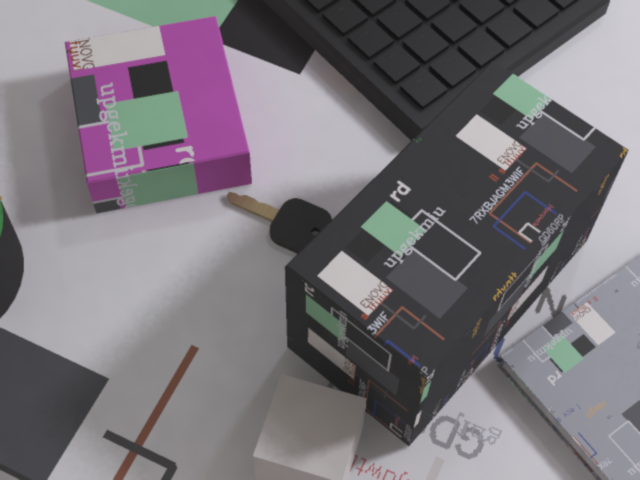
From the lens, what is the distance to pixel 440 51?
531 mm

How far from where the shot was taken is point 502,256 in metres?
0.409

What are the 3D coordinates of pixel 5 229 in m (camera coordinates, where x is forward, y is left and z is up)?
(0.458, 0.131, 0.004)

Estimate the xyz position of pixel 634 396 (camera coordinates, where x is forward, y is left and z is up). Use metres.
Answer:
(0.451, -0.129, -0.064)

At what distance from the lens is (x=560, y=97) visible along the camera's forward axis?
0.539 meters

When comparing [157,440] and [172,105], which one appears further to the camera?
[172,105]

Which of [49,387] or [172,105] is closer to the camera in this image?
[49,387]

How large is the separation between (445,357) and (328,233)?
6.5 cm

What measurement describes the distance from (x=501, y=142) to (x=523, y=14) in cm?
13.4

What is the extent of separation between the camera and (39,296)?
482 mm

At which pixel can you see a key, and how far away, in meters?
(286,219), 0.499 meters

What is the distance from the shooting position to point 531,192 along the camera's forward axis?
0.423 meters

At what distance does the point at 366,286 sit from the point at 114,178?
0.140 meters

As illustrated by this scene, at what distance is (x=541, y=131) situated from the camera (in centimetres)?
43.7

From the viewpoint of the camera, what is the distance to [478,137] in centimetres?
43.5

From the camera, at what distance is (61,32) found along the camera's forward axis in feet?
1.818

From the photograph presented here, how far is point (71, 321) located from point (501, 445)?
19.0 centimetres

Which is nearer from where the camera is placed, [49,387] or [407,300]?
[407,300]
